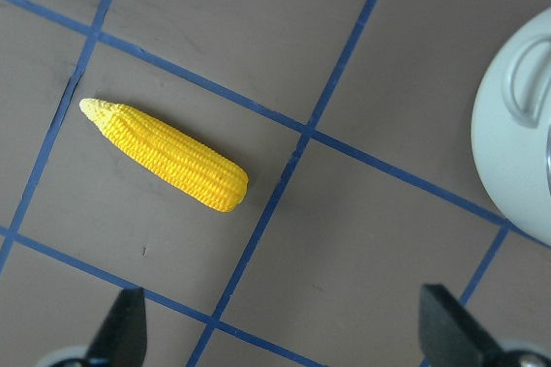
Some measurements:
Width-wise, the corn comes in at 5 cm.
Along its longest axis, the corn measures 18 cm.
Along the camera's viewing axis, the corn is 43 cm out.
